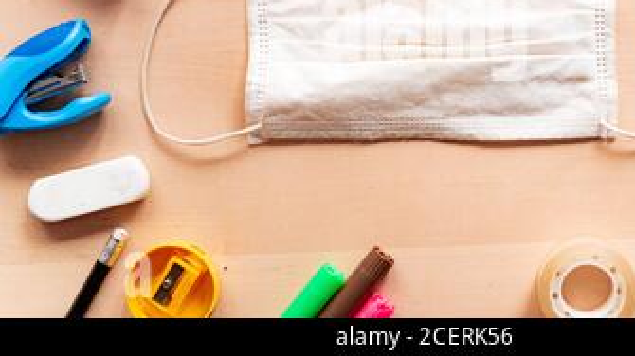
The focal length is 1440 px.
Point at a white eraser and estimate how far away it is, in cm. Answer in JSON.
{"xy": [90, 190], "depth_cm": 68.8}
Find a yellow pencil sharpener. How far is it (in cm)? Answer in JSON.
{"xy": [173, 283], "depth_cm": 67.9}
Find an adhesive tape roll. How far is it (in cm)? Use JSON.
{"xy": [590, 264], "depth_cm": 66.2}
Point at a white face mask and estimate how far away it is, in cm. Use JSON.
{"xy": [433, 46], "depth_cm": 68.6}
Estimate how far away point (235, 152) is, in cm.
69.1
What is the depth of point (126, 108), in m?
0.70
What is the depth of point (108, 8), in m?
0.70
